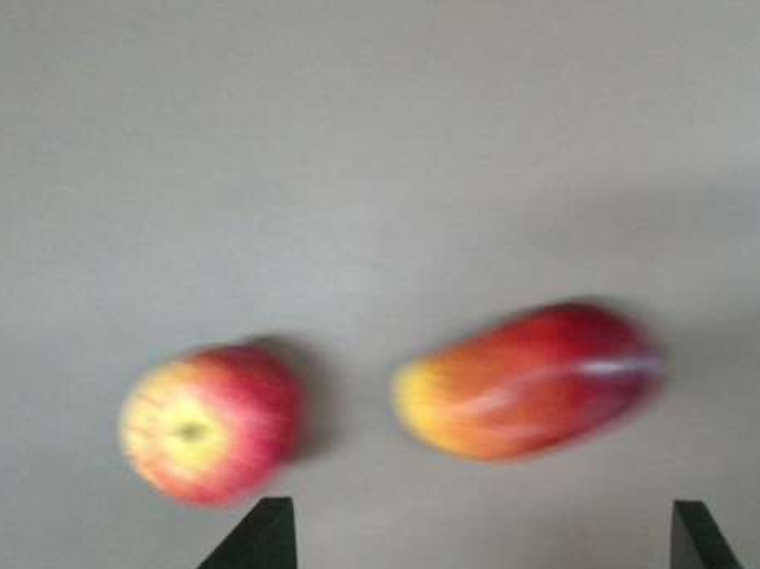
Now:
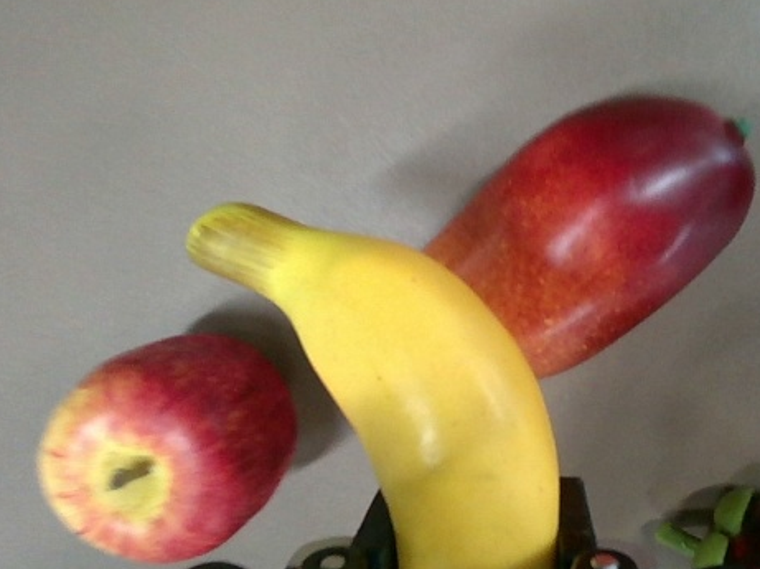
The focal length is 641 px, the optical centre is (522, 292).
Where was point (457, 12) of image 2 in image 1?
[509, 208]
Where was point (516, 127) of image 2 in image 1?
[520, 291]
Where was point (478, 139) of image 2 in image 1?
[493, 289]
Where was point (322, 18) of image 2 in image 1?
[422, 178]
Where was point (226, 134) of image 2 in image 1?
[328, 223]
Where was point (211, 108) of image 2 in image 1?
[326, 203]
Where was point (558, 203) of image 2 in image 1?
[532, 358]
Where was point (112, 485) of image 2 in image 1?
[175, 435]
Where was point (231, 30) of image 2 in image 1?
[360, 162]
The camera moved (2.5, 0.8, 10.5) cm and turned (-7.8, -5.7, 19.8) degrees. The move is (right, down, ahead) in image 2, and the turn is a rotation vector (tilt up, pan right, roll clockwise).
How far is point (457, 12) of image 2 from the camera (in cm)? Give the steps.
Same point in image 1: (509, 208)
Lens distortion: small
Without the rotation = (509, 208) rotated by (7.8, 5.7, -19.8) degrees = (528, 117)
Shift in y = 117 − 12 = 105 px
Pixels from centre = 117 − 292 = -175 px
Depth = (focal length × move down − pixels from centre × move ahead) / shift = (641 × 0.8 − (-175) × 10.5) / 105 = (512.8 − (-1837.5)) / 105 = 2350.3 / 105 = 22.4 cm
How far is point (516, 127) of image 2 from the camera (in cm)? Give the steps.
Same point in image 1: (520, 291)
Lens distortion: small
Without the rotation = (520, 291) rotated by (7.8, 5.7, -19.8) degrees = (568, 194)
Shift in y = 194 − 127 = 67 px
Pixels from centre = 194 − 292 = -98 px
Depth = (focal length × move down − pixels from centre × move ahead) / shift = (641 × 0.8 − (-98) × 10.5) / 67 = (512.8 − (-1029)) / 67 = 1541.8 / 67 = 23.0 cm
